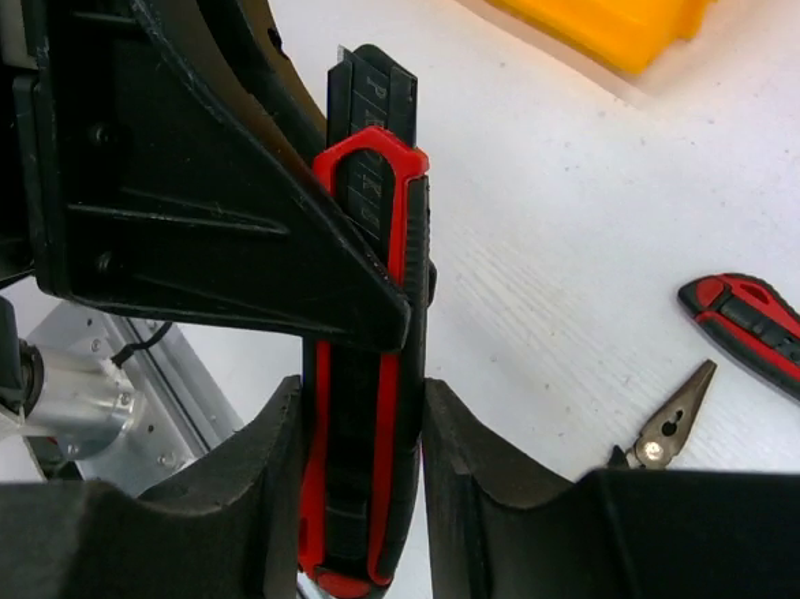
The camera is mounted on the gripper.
The sideways correction needed to align the end effector with the yellow tray located at (623, 19) is 158 millimetres to the right.
From the look of it, the red-black utility knife located at (737, 309) is 286 millimetres from the camera.
The arm's lateral step to align the jaws with the red-black utility knife located at (737, 309) is 201 millimetres to the right.
